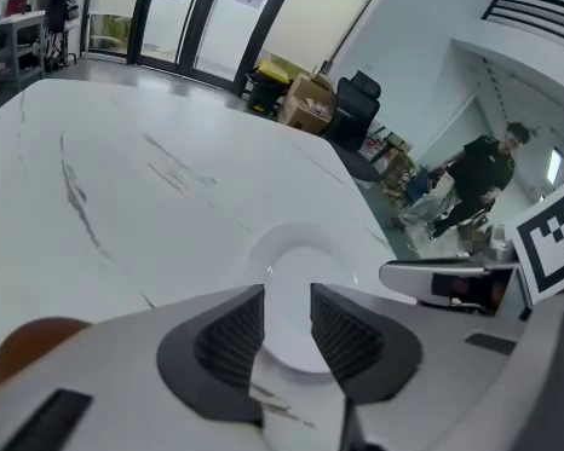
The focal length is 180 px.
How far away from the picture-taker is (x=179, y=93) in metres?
1.577

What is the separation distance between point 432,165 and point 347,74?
2.784 meters

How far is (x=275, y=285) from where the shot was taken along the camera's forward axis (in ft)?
0.565

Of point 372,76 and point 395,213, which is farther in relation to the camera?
point 395,213

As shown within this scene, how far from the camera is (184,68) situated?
66.42 inches

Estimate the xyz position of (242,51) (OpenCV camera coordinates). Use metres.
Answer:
(-0.526, -2.149, 1.639)

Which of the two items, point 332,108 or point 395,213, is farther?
point 395,213

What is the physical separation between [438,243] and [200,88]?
4.552 metres

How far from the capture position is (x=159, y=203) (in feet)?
0.530

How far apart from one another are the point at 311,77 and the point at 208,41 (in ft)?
4.600

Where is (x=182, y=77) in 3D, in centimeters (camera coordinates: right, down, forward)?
(-137.6, -191.6, 178.5)

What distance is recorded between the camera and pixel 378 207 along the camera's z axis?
2.347 metres

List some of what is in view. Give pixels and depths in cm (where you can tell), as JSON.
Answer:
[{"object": "bowl", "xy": [44, 335]}, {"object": "plate", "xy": [295, 288], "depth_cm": 17.9}]

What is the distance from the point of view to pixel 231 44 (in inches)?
60.91

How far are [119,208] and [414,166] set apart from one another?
3.491m

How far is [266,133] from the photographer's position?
323 millimetres

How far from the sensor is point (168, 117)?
0.752 ft

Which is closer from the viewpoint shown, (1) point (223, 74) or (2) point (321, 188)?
(2) point (321, 188)
